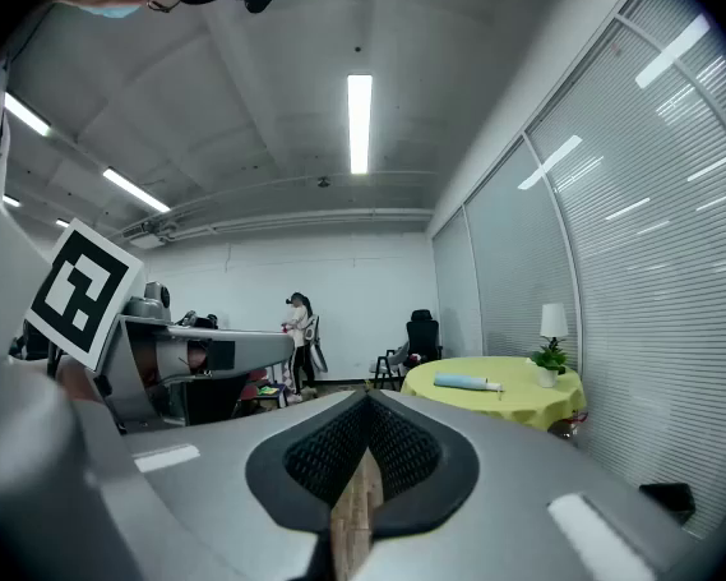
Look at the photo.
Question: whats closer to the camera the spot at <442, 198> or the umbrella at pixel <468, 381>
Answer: The umbrella at pixel <468, 381> is nearer the lens.

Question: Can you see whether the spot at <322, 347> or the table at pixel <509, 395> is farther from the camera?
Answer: The spot at <322, 347> is farther.

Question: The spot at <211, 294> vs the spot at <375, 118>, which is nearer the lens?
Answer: Closer: the spot at <375, 118>

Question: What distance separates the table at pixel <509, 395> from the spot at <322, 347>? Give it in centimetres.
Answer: Around 287 cm.

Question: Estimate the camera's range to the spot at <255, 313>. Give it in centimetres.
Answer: 323 cm from the camera.

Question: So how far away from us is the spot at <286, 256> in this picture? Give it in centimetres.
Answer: Approximately 339 cm.

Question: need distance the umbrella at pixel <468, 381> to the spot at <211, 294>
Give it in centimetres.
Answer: Looks like 433 cm.

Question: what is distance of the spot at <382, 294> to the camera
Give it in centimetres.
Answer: Looks like 326 cm.

